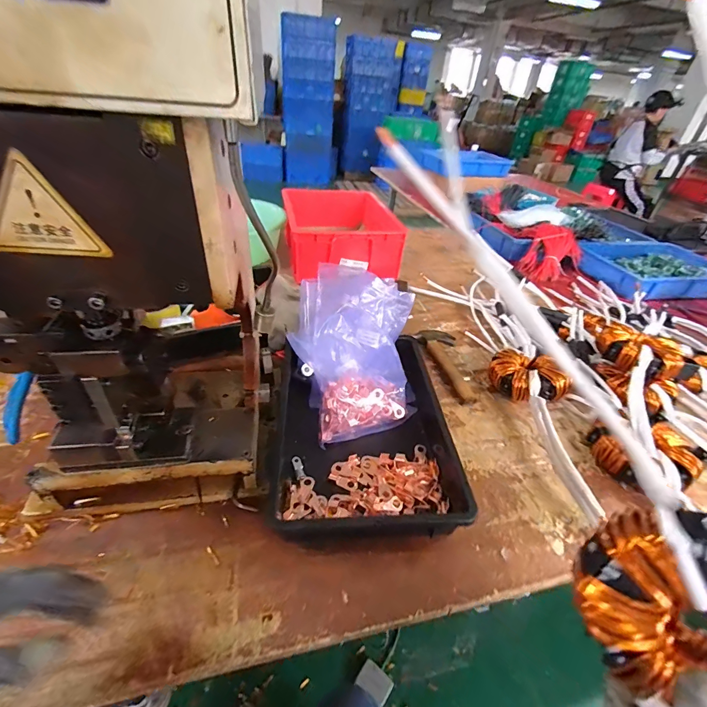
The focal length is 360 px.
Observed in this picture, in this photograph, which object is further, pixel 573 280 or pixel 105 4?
pixel 573 280

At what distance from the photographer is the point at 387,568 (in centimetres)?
42.7

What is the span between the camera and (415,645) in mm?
945

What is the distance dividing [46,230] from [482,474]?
56.5cm

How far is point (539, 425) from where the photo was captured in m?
0.607

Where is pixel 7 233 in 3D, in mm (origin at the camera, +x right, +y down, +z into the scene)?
(-247, -86, 258)

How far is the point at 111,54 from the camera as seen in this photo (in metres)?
0.193

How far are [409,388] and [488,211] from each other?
3.641 feet

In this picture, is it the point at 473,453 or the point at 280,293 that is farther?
the point at 280,293

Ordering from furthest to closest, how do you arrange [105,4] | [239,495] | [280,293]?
[280,293] → [239,495] → [105,4]

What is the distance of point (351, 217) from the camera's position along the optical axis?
4.012 feet

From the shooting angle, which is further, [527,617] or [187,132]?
[527,617]

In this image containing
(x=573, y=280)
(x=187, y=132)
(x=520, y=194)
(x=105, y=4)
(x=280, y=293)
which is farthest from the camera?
(x=520, y=194)

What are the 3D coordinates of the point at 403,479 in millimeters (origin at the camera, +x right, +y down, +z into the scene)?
(70, 176, 503)

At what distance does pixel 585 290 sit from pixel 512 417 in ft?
2.033

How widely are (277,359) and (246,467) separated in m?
0.272

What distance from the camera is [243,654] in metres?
0.356

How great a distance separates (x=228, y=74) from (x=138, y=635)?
1.599ft

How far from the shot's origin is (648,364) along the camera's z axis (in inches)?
24.61

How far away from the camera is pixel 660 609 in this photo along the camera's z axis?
21.7cm

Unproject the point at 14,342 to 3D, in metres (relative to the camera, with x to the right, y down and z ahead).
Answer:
(-0.323, -0.010, 0.344)

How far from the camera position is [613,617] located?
23.8cm

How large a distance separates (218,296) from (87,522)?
0.355 metres
